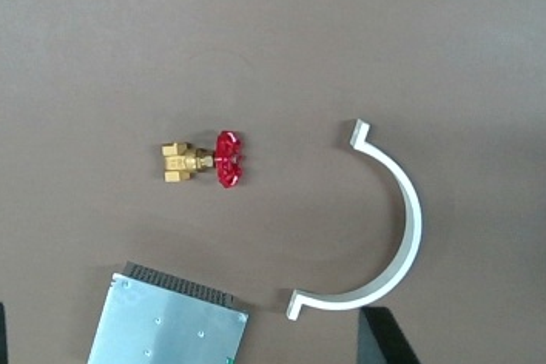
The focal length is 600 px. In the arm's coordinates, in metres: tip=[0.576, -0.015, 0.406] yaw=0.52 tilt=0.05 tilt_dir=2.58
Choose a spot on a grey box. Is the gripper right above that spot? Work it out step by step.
Grey box: pixel (168, 337)
Where the gripper would land: (218, 165)
Offset right in the image ≈ -0.049 m
Offset up in the image ≈ -0.161 m
Image right, in the arm's axes = (cos(yaw), sin(yaw)) = (cos(0.52), sin(0.52)) = (0.868, 0.497)
Image up, in the arm's axes = (-sin(yaw), cos(yaw)) = (-0.497, 0.868)
Move = offset right × image right + offset up × image up = -0.049 × (0.868, 0.497) + (-0.161) × (-0.497, 0.868) = (0.037, -0.164) m
Target = tip + move = (0.576, -0.015) + (0.037, -0.164) = (0.613, -0.179) m
Distance to move = √(0.037² + (-0.164)²) = 0.168 m
Lined up (within 0.02 m)? 0.168 ≥ 0.02, so no
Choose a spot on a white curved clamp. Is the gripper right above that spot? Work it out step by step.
White curved clamp: pixel (390, 276)
Where the gripper would land: (218, 165)
Offset right in the image ≈ 0.158 m
Offset up in the image ≈ -0.110 m
Image right, in the arm's axes = (cos(yaw), sin(yaw)) = (cos(0.52), sin(0.52)) = (0.868, 0.497)
Image up, in the arm's axes = (-sin(yaw), cos(yaw)) = (-0.497, 0.868)
Move = offset right × image right + offset up × image up = 0.158 × (0.868, 0.497) + (-0.110) × (-0.497, 0.868) = (0.192, -0.017) m
Target = tip + move = (0.576, -0.015) + (0.192, -0.017) = (0.768, -0.032) m
Distance to move = √(0.192² + (-0.017)²) = 0.193 m
Lined up (within 0.02 m)? 0.193 ≥ 0.02, so no
